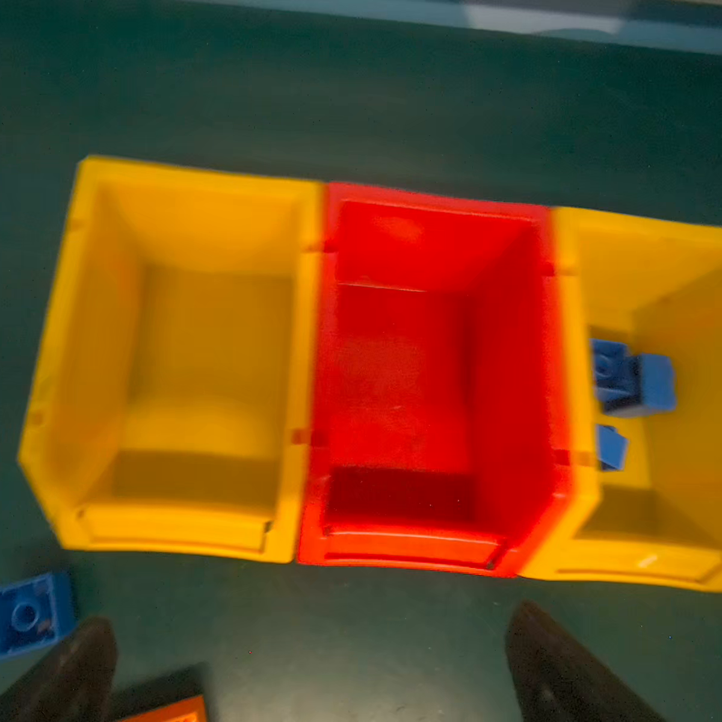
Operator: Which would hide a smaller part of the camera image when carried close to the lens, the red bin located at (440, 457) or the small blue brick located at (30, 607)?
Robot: The small blue brick
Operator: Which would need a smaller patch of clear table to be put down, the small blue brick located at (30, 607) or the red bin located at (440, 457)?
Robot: The small blue brick
